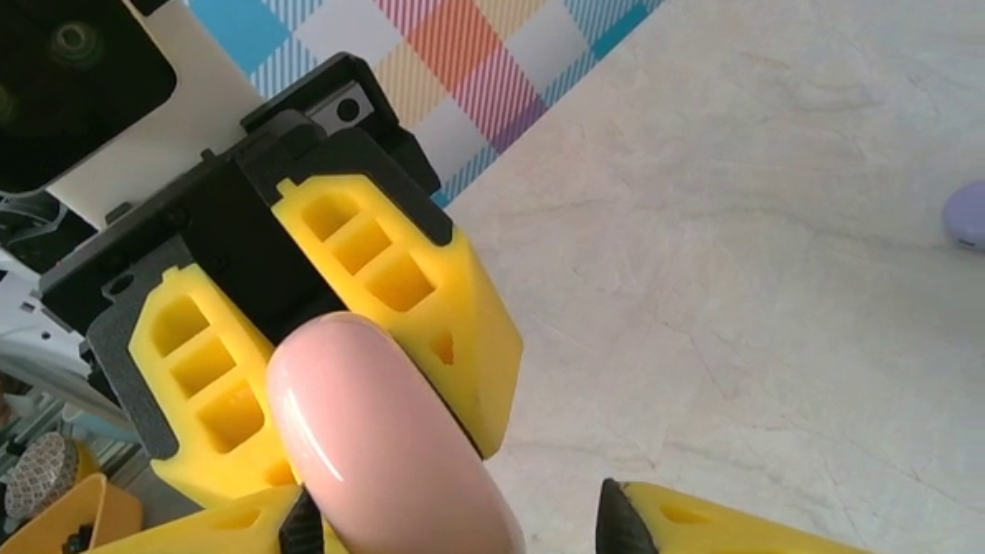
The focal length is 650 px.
The small round purple disc at (964, 208), relative to the gripper: left side or right side?
=> right
Sideways adjustment for the pale pinkish-beige earbud at (385, 460)?
=> left by 1.0 cm
Find the distance between the pale pinkish-beige earbud at (385, 460) and the camera.
=> 8.4 cm
Given the gripper's current pointing direction, how far ahead of the fingertips is the small round purple disc at (964, 208)?
=> 30.3 cm
